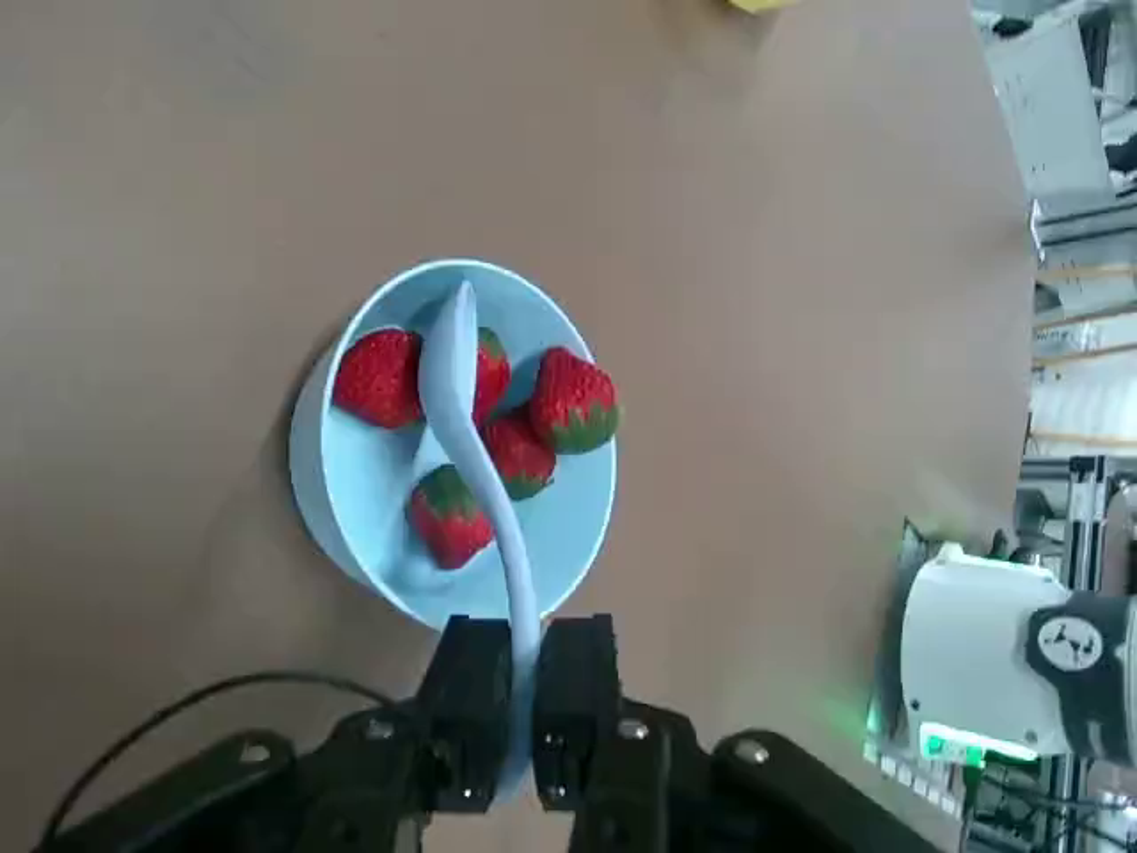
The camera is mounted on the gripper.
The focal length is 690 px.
Q1. In this image, is the strawberry located at (574,413) narrower than 7 centimetres? (Y/N)
A1. Y

Q2. depth of the blue bowl
A2. Roughly 22.8 centimetres.

